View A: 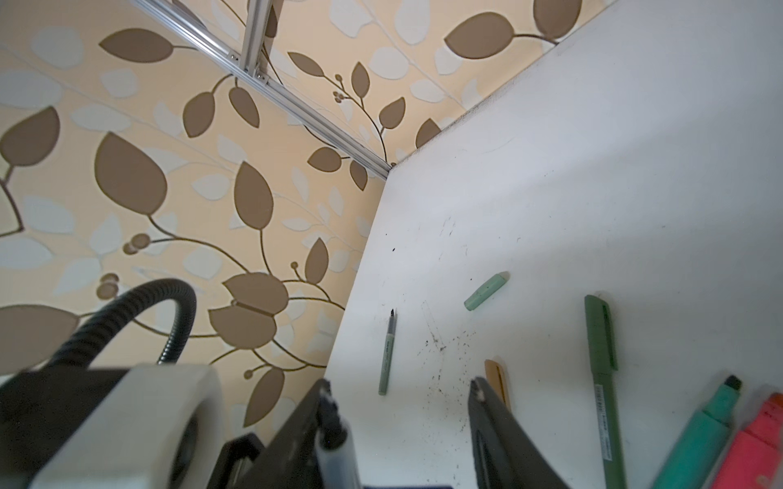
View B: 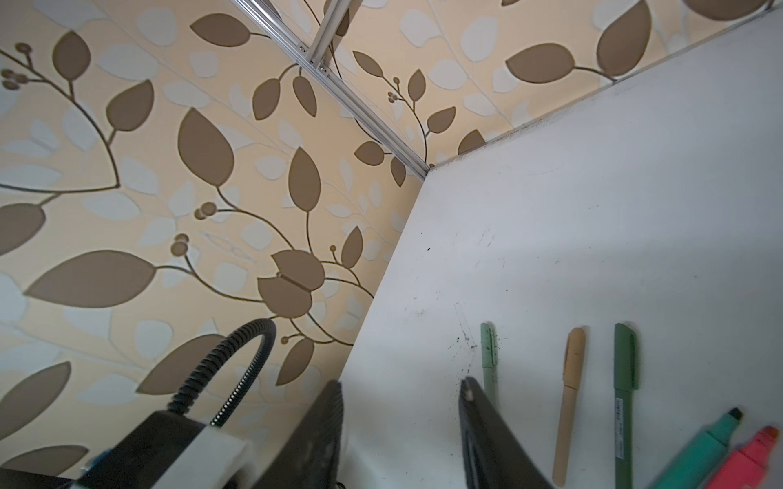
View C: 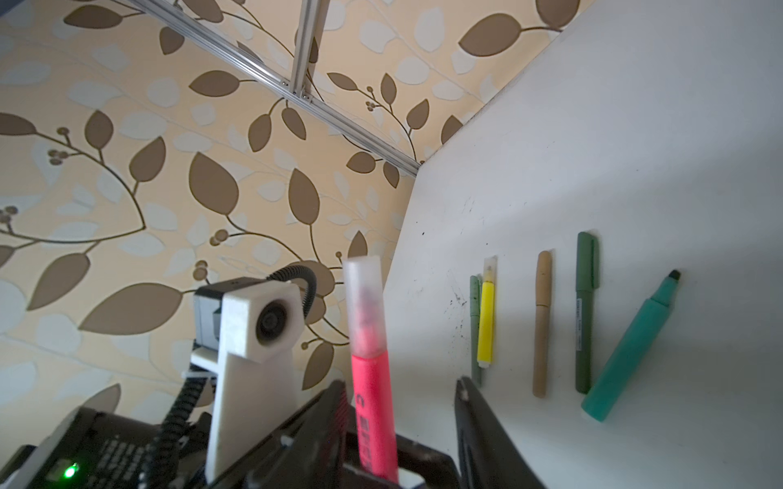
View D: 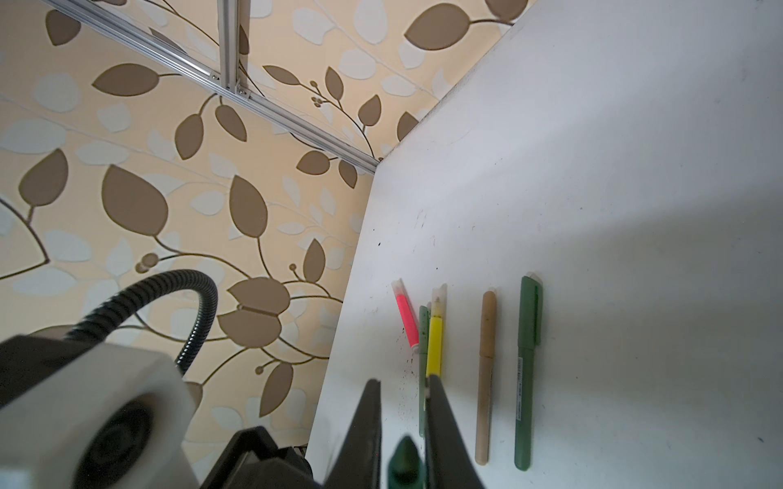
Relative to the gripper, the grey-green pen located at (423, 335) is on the right.
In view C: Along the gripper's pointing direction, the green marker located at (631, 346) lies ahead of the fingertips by 9.0 centimeters.
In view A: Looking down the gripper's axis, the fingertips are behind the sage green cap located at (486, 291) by 20.5 centimeters.
